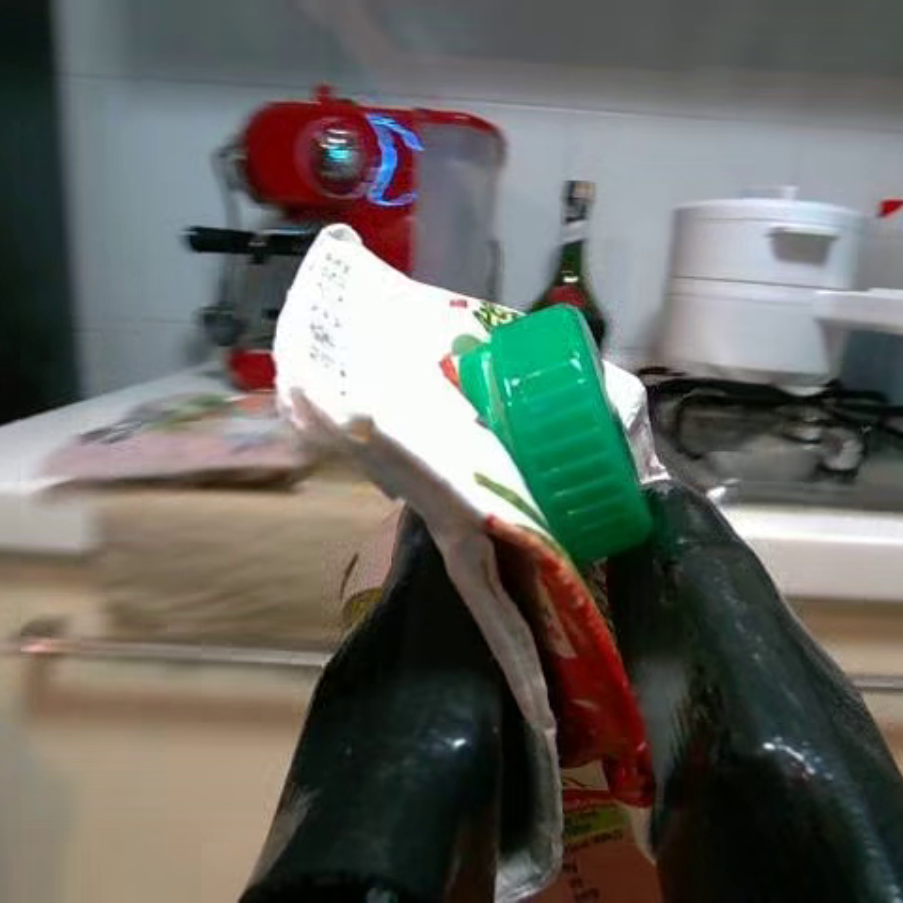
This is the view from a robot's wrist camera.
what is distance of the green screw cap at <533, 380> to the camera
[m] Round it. 0.07 meters, roughly.
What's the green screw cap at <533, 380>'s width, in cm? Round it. Approximately 1 centimeter.
